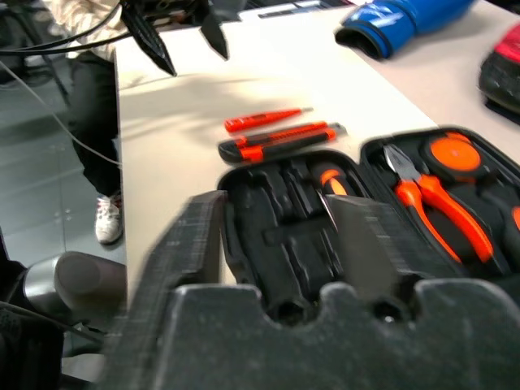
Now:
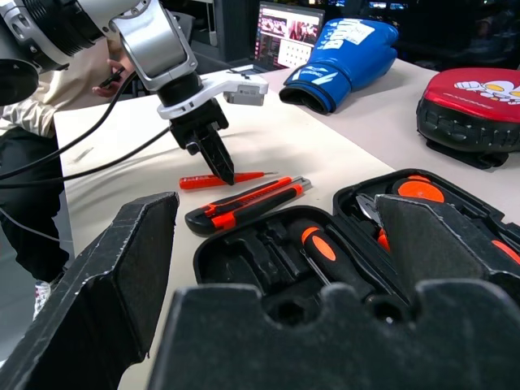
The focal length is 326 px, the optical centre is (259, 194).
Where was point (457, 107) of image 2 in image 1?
out of view
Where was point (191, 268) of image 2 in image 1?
hidden
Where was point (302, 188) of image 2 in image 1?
[336, 134]
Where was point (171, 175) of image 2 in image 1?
[214, 104]
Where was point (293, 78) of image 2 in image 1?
[353, 18]
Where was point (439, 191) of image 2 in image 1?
[476, 153]
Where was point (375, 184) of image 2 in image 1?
[409, 138]
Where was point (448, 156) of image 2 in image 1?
[505, 118]
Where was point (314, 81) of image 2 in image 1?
[374, 23]
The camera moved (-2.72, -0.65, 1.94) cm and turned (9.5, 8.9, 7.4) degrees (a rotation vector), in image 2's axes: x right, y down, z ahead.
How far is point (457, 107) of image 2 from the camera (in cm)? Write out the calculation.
Match in image 1: out of view, so can't triangulate
Depth by eye ≈ 40.6 cm
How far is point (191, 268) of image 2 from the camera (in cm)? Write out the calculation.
Match in image 1: hidden, so can't triangulate
Depth by eye ≈ 29.6 cm
